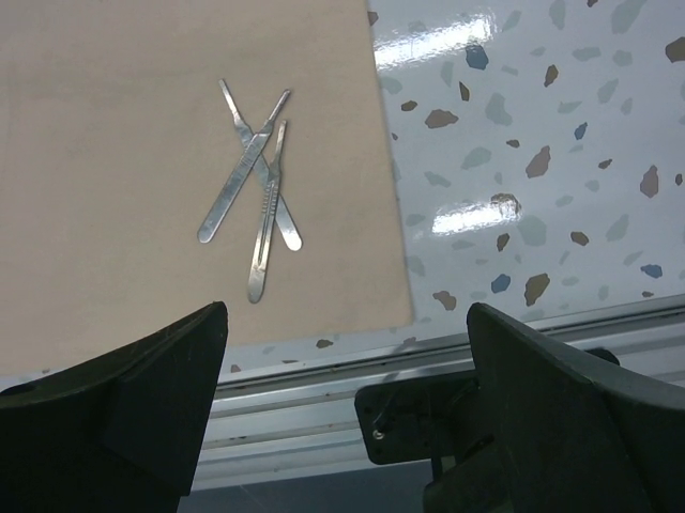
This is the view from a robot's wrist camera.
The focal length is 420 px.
Prompt: What is the distance between the speckled table located at <514, 138> and pixel <423, 64>, measured point to point?
Response: 7.7cm

Prompt: Which one's further back, pixel <65, 63> or pixel <500, 472>?
Response: Pixel <65, 63>

Prompt: From the camera's point of view, is the speckled table located at <514, 138> more than 40cm away?
Response: Nope

Prompt: how far is pixel <520, 35> from pixel <641, 105> in real life
Response: 9.0cm

Prompt: What's the camera's distance to pixel <385, 141>?
Response: 28.2cm

Prompt: the depth at pixel <542, 121>?
Response: 27.2cm

Prompt: distance from camera to pixel <520, 35>?
Response: 25.9cm

Prompt: If I'm looking through this camera, how far away is pixel <423, 64>?
Response: 26.8cm

